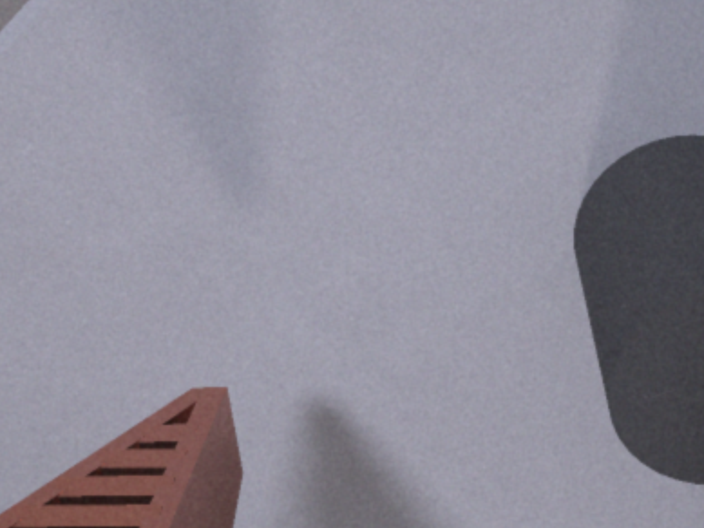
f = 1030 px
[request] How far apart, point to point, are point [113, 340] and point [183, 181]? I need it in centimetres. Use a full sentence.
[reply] Point [113, 340] and point [183, 181] are 3.2 centimeters apart.
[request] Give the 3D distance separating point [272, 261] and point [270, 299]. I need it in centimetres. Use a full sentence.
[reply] The Euclidean distance from point [272, 261] to point [270, 299] measures 0.7 centimeters.
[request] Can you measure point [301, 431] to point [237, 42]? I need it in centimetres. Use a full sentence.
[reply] Point [237, 42] lies at a distance from point [301, 431] of about 6.8 centimeters.
